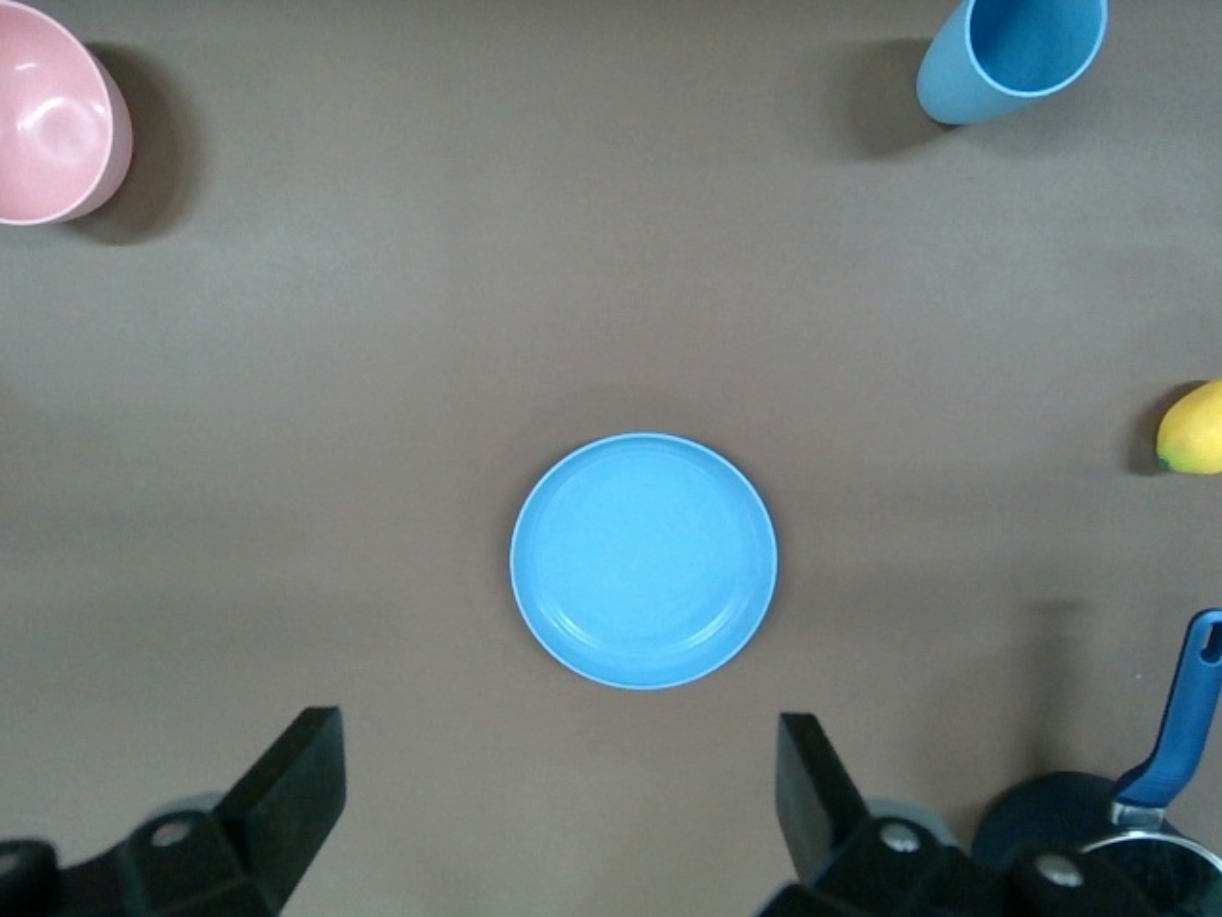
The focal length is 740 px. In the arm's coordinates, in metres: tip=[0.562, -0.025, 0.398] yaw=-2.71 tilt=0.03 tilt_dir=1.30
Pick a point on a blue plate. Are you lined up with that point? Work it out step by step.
Blue plate: pixel (642, 554)
Going straight down, the gripper lands at: (607, 466)
Offset right in the image ≈ 0.025 m
Offset up in the image ≈ -0.069 m
Image right, in the arm's axes = (cos(yaw), sin(yaw)) = (cos(-2.71), sin(-2.71)) = (-0.908, -0.418)
Image up, in the arm's axes = (-sin(yaw), cos(yaw)) = (0.418, -0.908)
Move = offset right * image right + offset up * image up = 0.025 * (-0.908, -0.418) + (-0.069) * (0.418, -0.908) = (-0.052, 0.052) m
Goal = tip + move = (0.562, -0.025) + (-0.052, 0.052) = (0.510, 0.027) m
Distance to move = sqrt((-0.052)^2 + 0.052^2) = 0.074 m
Lined up (within 0.02 m)? 0.074 >= 0.02, so no
